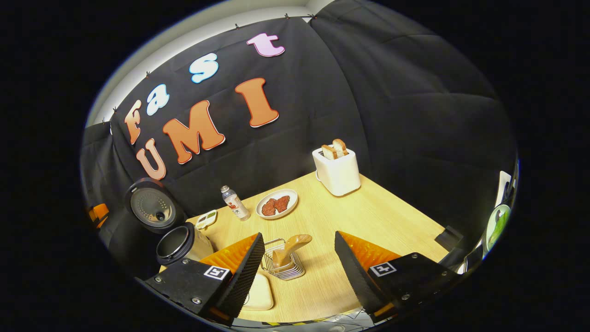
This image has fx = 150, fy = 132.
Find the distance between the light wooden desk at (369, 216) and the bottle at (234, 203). roughly 50 cm
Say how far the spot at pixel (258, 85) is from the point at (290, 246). The distance is about 79 cm.
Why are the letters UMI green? They're orange-brown, not green.
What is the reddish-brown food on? A round white plate.
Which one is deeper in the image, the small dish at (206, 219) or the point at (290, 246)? I think the small dish.
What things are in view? There is a table with a toaster, a plate of food, a bottle, a wire basket and a dark round pot, plus letters on a black curtain and two gripper fingers.
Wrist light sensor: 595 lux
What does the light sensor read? The wrist light sensor reads 595 lux.
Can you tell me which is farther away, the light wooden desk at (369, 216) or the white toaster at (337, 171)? The white toaster, it's more distant.
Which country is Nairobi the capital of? Nairobi is the capital of Kenya.
